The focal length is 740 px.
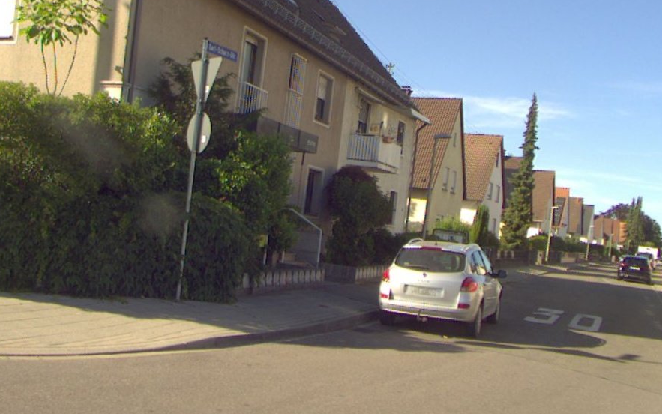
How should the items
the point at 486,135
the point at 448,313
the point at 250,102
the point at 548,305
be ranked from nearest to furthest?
the point at 448,313
the point at 250,102
the point at 548,305
the point at 486,135

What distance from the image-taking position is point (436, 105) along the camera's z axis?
4789 centimetres

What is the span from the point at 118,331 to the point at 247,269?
4.50m

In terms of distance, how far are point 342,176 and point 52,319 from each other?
601 inches

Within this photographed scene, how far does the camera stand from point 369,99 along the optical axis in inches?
994

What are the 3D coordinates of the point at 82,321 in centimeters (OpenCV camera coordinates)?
(-298, 132, 855)

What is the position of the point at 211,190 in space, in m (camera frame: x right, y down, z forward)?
(-2.07, -0.27, 12.61)

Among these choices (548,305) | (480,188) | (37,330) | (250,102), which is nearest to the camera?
(37,330)

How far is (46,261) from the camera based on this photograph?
9522 mm

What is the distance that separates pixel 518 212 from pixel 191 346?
51.9m

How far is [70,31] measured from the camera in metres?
11.8

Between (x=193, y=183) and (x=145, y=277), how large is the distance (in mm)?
2650

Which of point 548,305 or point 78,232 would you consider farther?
point 548,305

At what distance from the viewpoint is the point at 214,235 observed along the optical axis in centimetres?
1105

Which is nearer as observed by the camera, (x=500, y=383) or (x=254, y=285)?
(x=500, y=383)

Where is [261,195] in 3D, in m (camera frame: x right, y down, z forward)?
(-1.23, -0.19, 12.74)

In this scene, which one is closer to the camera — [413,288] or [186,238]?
[186,238]

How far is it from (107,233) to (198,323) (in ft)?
5.87

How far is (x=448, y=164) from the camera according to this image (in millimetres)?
46774

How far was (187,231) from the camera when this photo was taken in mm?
10751

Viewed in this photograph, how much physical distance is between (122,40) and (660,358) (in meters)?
11.0

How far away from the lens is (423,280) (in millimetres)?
12309

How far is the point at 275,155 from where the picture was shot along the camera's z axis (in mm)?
13858
